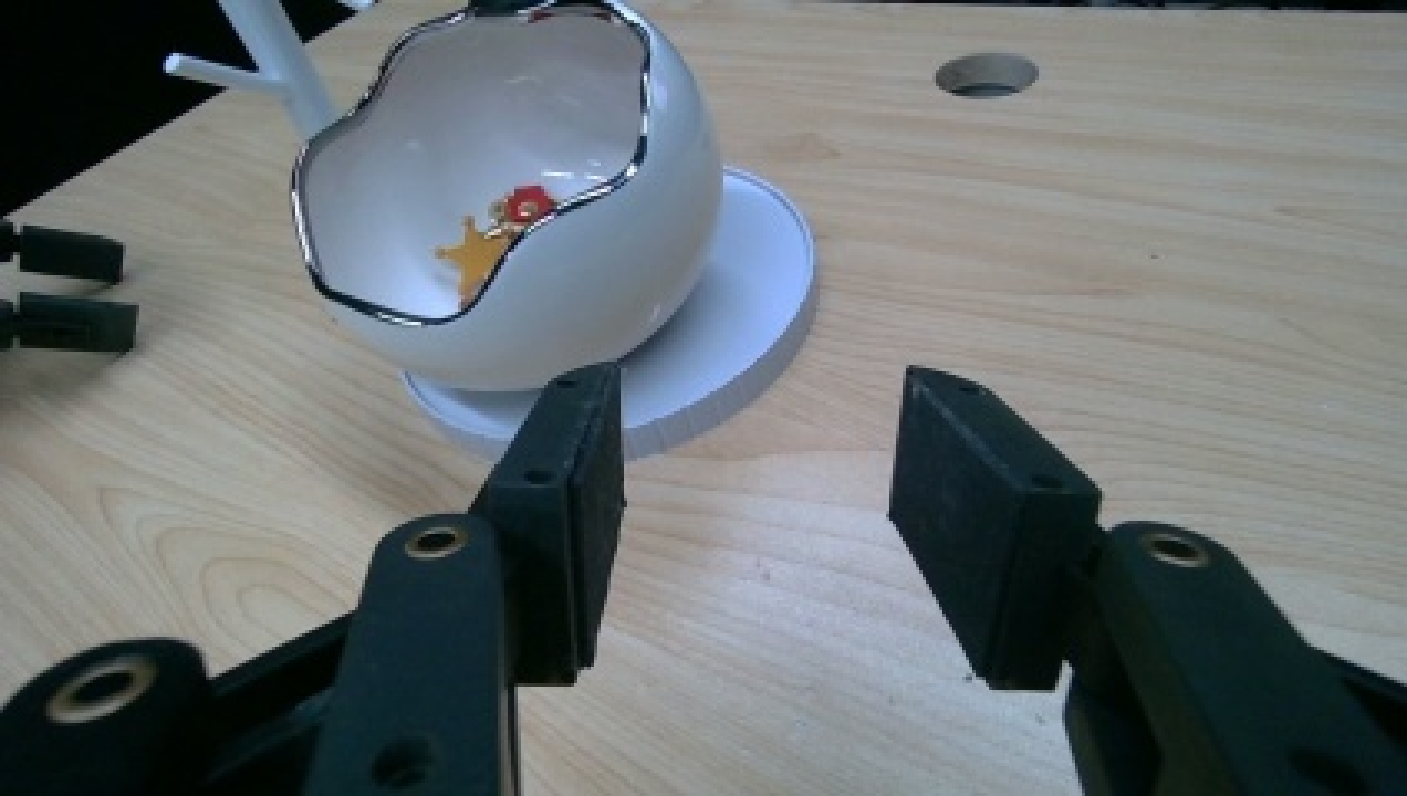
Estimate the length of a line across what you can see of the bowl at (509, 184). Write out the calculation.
True span: about 13.0 cm
Opposite edges: (305, 264), (712, 128)
Span in the image = sqrt((712 - 305)^2 + (264 - 128)^2) = 429 px
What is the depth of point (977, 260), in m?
0.274
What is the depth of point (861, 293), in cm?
27.3
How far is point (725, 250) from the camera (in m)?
0.282
